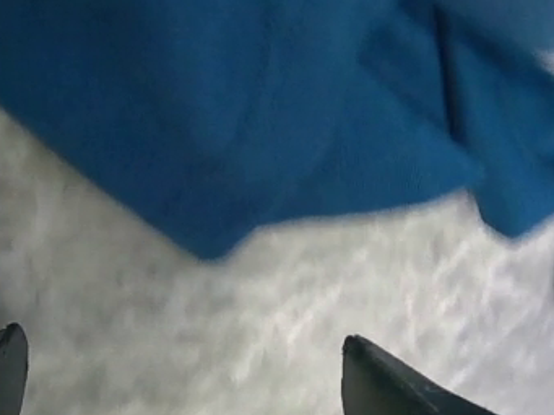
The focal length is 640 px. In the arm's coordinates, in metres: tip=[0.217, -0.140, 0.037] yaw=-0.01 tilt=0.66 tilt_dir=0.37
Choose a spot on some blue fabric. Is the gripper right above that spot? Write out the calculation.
Blue fabric: pixel (221, 43)
Where the gripper would land: (122, 284)
Error right in the image ≈ 0.009 m
Error up in the image ≈ 0.069 m
Image right, in the arm's axes = (cos(yaw), sin(yaw)) = (cos(-0.01), sin(-0.01)) = (1.000, -0.010)
Image up, in the arm's axes = (-sin(yaw), cos(yaw)) = (0.010, 1.000)
Move = error right · image right + error up · image up = 0.009 · (1.000, -0.010) + 0.069 · (0.010, 1.000) = (0.010, 0.069) m
New position = tip + move = (0.217, -0.140) + (0.010, 0.069) = (0.227, -0.071) m
Length of the move = √(0.010² + 0.069²) = 0.070 m
Lined up (within 0.02 m)? 0.070 ≥ 0.02, so no
